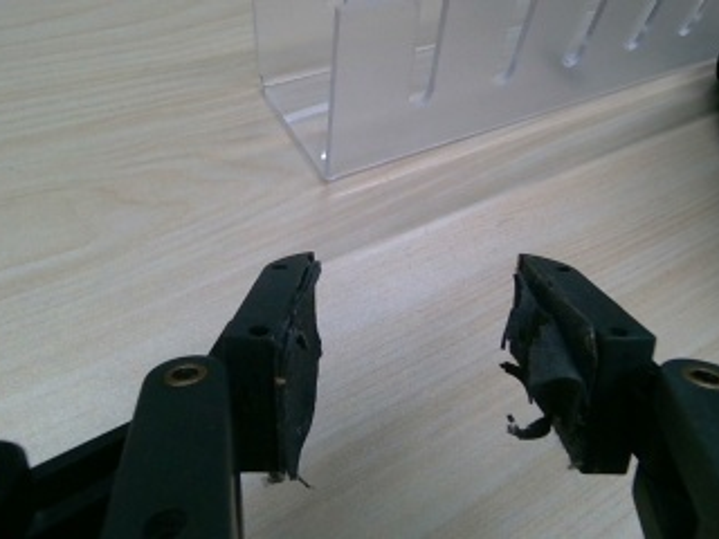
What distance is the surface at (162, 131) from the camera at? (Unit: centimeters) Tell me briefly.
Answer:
The surface at (162, 131) appears at a camera distance of 20.2 cm.
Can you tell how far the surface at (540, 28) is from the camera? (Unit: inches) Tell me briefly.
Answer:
The depth of the surface at (540, 28) is 7.0 in.
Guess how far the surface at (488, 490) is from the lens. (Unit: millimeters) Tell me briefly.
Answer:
Along the camera's viewing axis, the surface at (488, 490) is 135 mm out.
